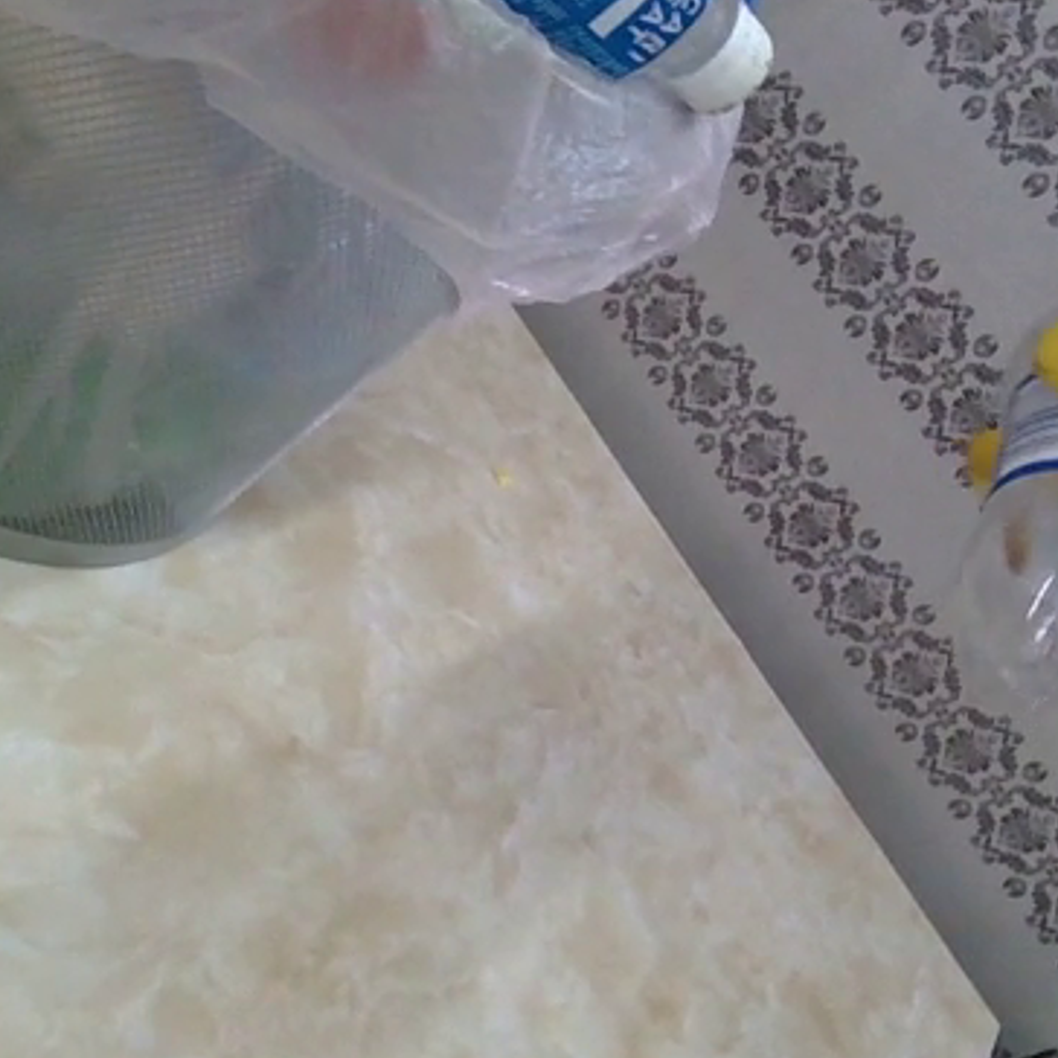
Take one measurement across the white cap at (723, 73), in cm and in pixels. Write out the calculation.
True span ≈ 2.7 cm
Edges: (691, 106), (765, 32)
Apparent span = √((765 − 691)² + (106 − 32)²) = 105 px
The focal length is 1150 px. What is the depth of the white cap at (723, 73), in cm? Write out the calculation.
Depth = focal length × true span / apparent span = 1150 × 2.7 / 105 = 29.6 cm
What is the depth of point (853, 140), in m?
0.722
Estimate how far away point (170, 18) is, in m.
0.264
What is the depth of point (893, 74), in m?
0.702
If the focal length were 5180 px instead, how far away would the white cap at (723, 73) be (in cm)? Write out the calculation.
Depth = focal length × true span / apparent span = 5180 × 2.7 / 105 = 133.2 cm
